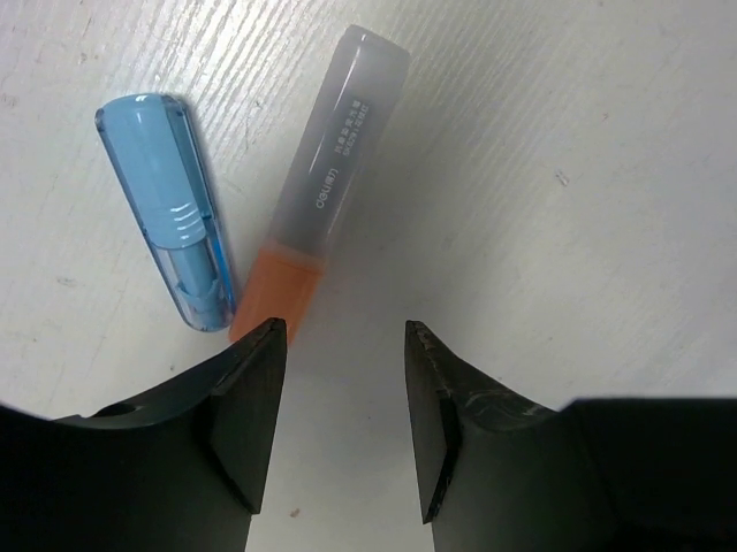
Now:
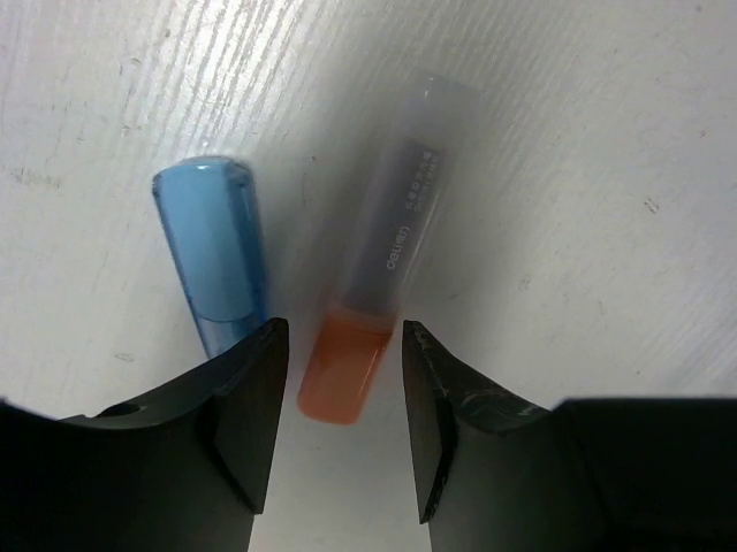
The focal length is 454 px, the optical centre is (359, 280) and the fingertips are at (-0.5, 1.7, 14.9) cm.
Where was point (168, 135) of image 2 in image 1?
[123, 67]
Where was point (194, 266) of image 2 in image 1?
[144, 194]
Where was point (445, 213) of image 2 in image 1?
[376, 162]
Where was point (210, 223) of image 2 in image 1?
[158, 150]
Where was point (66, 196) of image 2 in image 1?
[20, 115]
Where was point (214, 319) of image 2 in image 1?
[168, 247]
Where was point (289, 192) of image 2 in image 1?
[233, 134]
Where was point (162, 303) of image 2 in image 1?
[108, 230]
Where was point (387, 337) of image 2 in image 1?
[317, 276]
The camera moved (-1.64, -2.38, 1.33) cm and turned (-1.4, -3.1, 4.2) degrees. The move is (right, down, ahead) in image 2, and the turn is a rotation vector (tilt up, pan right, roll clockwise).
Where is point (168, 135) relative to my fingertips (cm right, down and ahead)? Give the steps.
Same point in image 1: (123, 67)
Lens distortion: small
Without the rotation = (123, 67) rotated by (1.4, 3.1, -4.2) degrees = (136, 76)
Shift in y = 76 - 135 = -59 px
Pixels from centre = 76 - 280 = -204 px
Depth = (focal length · move down - pixels from centre · move ahead) / shift = (454 · (-2.38) - (-204) · 1.33) / (-59) = (-1080.52 - (-271.32)) / (-59) = -809.2 / (-59) = 13.7 cm
Right of the camera = (x - centre x) · depth / focal length = (168 - 359) · 13.7 / 454 = -5.8 cm
Down from the camera = (y - centre y) · depth / focal length = (135 - 280) · 13.7 / 454 = -4.4 cm
From the fingertips = (right, down, depth) - fingertips = (-5.8, -4.4, 13.7) - (-0.5, 1.7, 14.9) = (-5.3, -6.1, -1.2) cm
Between the fingers? no
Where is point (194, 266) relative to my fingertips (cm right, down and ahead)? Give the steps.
Same point in image 1: (144, 194)
Lens distortion: small
Without the rotation = (144, 194) rotated by (1.4, 3.1, -4.2) degrees = (167, 199)
Shift in y = 199 - 266 = -67 px
Pixels from centre = 199 - 280 = -81 px
Depth = (focal length · move down - pixels from centre · move ahead) / shift = (454 · (-2.38) - (-81) · 1.33) / (-67) = (-1080.52 - (-107.73)) / (-67) = -972.79 / (-67) = 14.5 cm
Right of the camera = (x - centre x) · depth / focal length = (194 - 359) · 14.5 / 454 = -5.3 cm
Down from the camera = (y - centre y) · depth / focal length = (266 - 280) · 14.5 / 454 = -0.4 cm
From the fingertips = (right, down, depth) - fingertips = (-5.3, -0.4, 14.5) - (-0.5, 1.7, 14.9) = (-4.8, -2.1, -0.4) cm
Between the fingers? maybe
